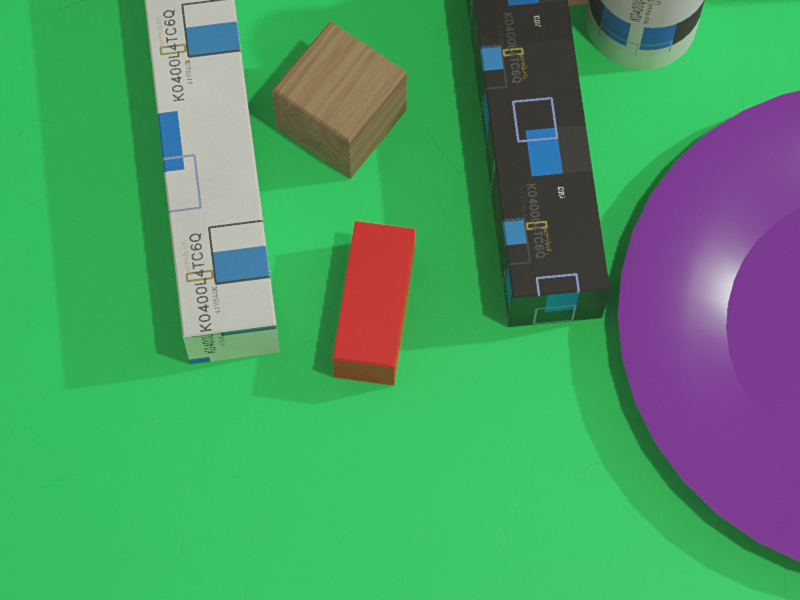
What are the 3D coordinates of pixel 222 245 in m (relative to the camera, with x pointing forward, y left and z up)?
(0.970, 0.078, 0.024)

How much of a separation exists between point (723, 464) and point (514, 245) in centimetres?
13.2

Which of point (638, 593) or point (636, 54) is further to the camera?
point (636, 54)

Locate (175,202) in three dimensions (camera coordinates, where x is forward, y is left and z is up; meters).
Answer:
(0.977, 0.099, 0.043)

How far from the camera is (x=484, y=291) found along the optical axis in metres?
1.004

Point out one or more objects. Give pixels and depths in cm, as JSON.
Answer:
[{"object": "block", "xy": [374, 303], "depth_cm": 97.3}]

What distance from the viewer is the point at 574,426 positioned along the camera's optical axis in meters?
0.983

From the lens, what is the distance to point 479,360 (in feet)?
3.258

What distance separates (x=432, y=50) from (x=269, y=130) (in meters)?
0.087

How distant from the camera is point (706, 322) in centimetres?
99.2

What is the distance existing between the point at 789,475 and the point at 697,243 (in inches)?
4.46

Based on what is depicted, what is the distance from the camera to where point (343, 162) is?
39.73 inches

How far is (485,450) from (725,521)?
4.30 inches

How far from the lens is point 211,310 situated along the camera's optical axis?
95.9 centimetres

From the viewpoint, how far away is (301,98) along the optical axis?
3.245 feet

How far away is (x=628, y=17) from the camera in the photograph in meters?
0.998
